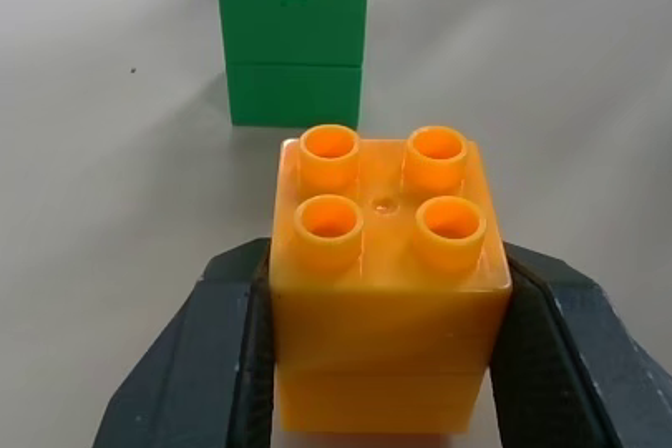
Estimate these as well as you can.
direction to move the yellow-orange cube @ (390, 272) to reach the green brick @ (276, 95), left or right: left
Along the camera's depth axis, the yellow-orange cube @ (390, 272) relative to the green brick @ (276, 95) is closer.
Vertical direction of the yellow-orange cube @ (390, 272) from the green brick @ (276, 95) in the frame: down
